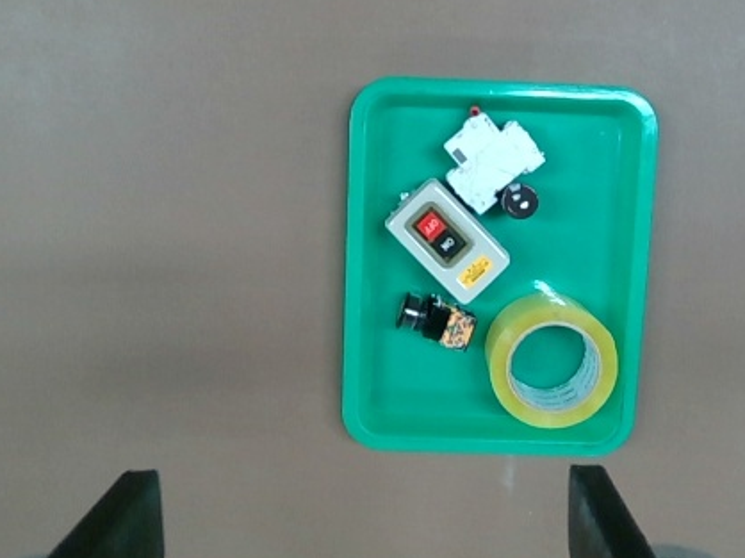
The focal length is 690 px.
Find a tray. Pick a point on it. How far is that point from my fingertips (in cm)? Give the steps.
Where the fingertips would meet: pixel (368, 481), depth ≈ 16.4 cm
Tray: pixel (416, 394), depth ≈ 64.4 cm
Forward = object depth - fingertip depth = 64.4 - 16.4 = 48.0 cm
Right of the fingertips ≈ 1.4 cm
Down from the fingertips ≈ 10.1 cm
Straight-line distance = √(forward² + right² + down²) = √(48.0² + 1.4² + 10.1²) = 49.1 cm
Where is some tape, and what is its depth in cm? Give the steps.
Position in the image: (558, 407)
Edge pixels: (495, 319), (602, 404)
Size in pixels = √((602 - 495)² + (404 - 319)²) = 137 px
Actual size ≈ 11.8 cm
Distance = focal length × actual size / size in pixels = 690 × 11.8 / 137 = 59.4 cm
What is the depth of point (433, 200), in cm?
56.9
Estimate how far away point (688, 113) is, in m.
0.615
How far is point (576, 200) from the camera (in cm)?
62.0
